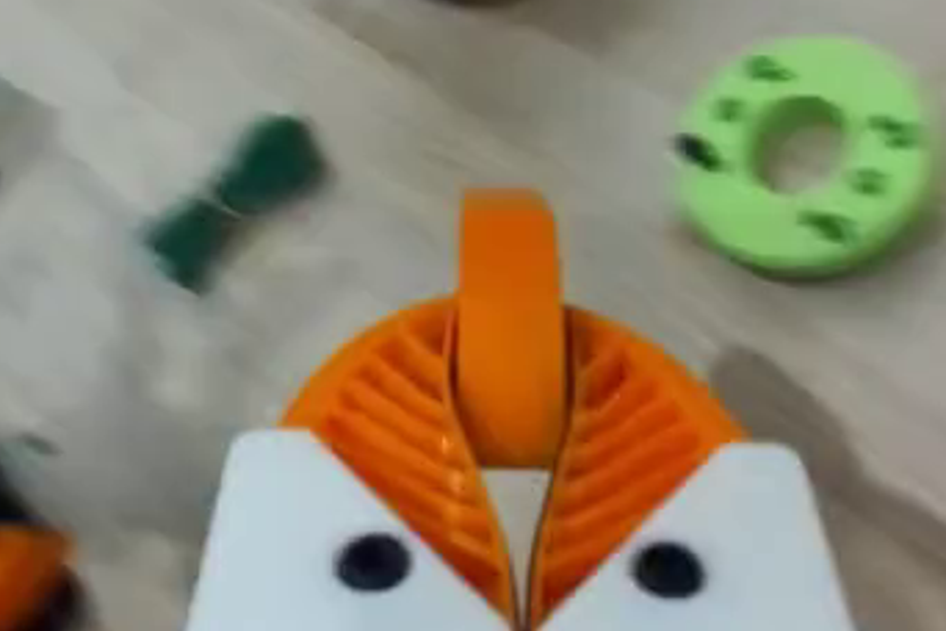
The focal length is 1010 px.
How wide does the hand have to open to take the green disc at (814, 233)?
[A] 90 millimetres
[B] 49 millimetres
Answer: A
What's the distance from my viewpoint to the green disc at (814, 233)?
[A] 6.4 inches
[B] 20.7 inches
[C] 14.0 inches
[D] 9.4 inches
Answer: C
